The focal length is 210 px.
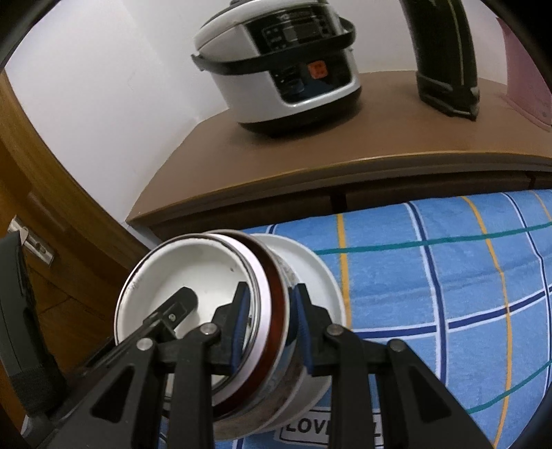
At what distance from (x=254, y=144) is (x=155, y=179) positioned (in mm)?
248

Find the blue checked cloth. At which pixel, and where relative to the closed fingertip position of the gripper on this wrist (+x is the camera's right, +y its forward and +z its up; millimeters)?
(449, 269), offset (154, 2, 7)

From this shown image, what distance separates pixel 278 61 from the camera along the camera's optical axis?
168 millimetres

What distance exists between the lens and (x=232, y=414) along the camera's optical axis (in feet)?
0.232

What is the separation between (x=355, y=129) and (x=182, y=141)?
18.07 inches

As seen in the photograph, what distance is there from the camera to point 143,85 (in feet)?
1.164

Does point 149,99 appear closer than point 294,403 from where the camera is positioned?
No

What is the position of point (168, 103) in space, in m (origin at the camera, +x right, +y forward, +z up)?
(-0.275, 0.441, 0.358)

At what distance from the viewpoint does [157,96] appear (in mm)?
402

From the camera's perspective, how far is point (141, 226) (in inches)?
13.52

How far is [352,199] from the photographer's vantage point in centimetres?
23.0

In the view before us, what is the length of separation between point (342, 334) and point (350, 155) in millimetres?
183

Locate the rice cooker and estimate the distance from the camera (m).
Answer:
(279, 66), 0.173 m

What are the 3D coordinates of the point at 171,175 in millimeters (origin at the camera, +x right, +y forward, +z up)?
(-187, 361, 114)

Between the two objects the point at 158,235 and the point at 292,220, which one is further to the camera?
the point at 158,235

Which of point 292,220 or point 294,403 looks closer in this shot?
point 294,403

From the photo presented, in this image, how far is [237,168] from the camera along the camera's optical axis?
265mm

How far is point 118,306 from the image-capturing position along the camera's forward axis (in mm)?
117

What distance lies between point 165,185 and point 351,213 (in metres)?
0.312
